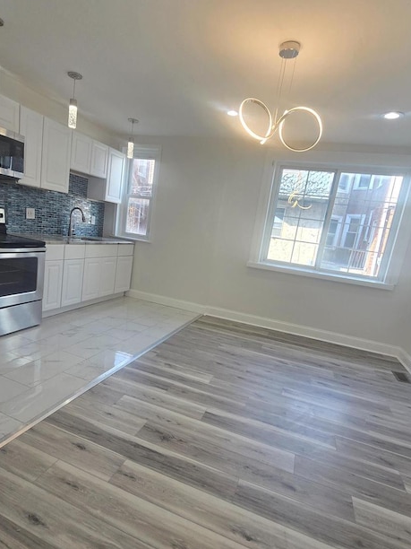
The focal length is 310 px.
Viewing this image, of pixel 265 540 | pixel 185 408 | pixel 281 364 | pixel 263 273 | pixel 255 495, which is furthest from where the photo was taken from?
pixel 263 273

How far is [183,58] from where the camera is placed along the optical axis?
2.53 meters

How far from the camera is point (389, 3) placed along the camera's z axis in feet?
5.89

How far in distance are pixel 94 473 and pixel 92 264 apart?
303 centimetres

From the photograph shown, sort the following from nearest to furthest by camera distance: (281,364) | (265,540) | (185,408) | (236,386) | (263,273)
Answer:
(265,540) → (185,408) → (236,386) → (281,364) → (263,273)

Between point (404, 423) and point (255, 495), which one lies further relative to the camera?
point (404, 423)

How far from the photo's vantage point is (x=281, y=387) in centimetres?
269

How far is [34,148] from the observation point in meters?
3.31

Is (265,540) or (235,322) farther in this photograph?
(235,322)

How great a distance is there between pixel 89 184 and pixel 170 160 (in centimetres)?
126

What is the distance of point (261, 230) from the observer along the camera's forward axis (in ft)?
14.7

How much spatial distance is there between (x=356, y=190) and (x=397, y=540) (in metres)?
3.74

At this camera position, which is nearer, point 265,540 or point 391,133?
point 265,540

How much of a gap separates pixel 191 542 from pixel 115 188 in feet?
14.7

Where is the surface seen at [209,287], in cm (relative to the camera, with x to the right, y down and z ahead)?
(5, 23, 472)

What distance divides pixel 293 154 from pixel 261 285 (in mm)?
1782

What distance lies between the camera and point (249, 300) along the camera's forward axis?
15.0ft

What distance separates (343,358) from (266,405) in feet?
5.83

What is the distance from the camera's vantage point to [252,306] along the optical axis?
4579 mm

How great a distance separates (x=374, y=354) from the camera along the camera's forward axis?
402cm

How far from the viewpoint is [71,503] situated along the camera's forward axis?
1256 millimetres

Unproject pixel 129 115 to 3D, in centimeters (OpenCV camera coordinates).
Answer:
(-98, -197, 396)

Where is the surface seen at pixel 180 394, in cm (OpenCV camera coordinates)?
(-20, 93, 230)
